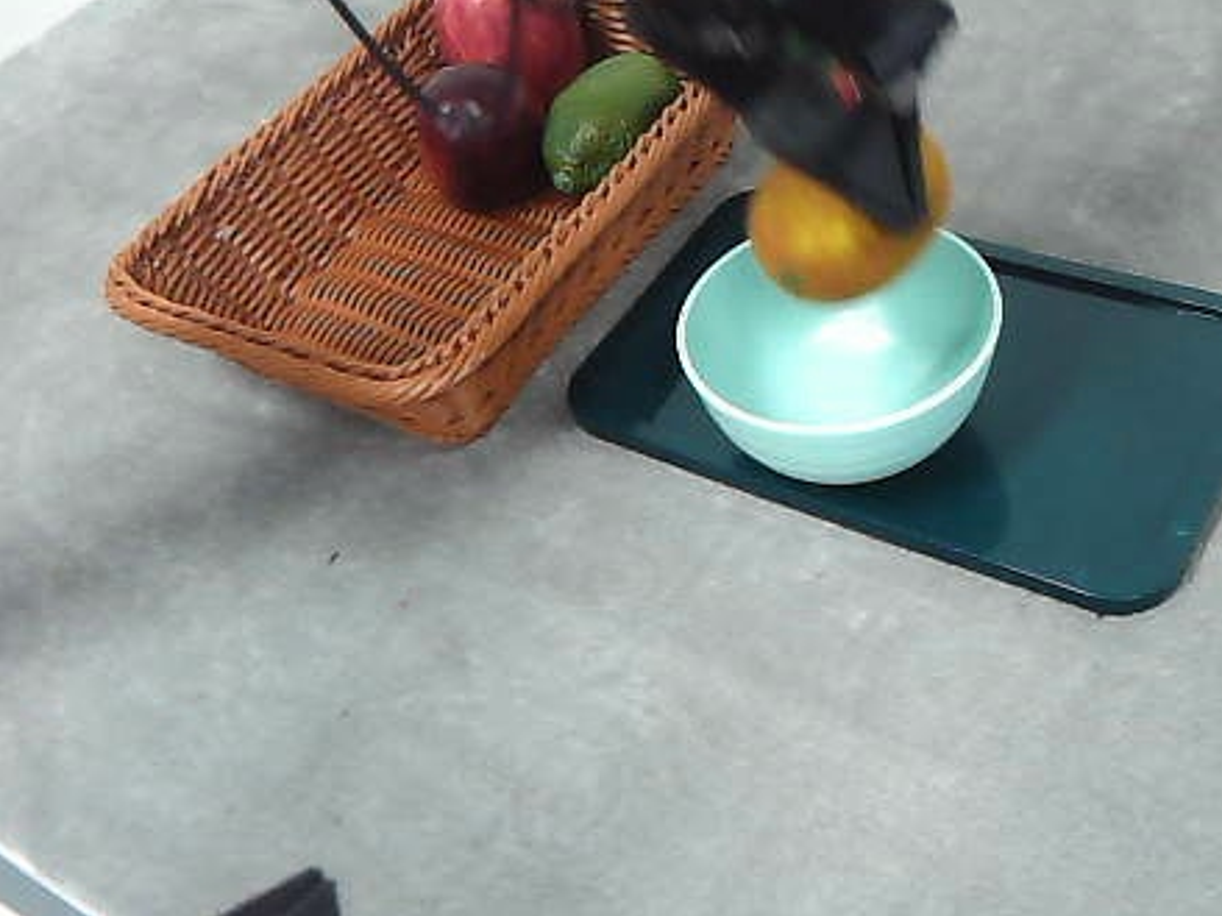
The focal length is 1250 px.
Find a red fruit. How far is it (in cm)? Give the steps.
Location: (477, 4)
Edge pixels: (447, 60), (576, 17)
Size in the image = √((576 − 447)² + (60 − 17)²) = 136 px
Real size ≈ 6.6 cm
Distance = focal length × real size / size in the image = 1250 × 6.6 / 136 = 60.7 cm
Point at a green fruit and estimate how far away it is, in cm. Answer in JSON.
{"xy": [599, 115], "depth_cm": 55.9}
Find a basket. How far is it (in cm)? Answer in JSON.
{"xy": [315, 260], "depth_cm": 59.5}
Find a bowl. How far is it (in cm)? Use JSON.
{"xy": [836, 393], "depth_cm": 49.8}
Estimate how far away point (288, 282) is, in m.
0.587
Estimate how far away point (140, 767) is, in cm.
45.3
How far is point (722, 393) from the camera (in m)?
0.467
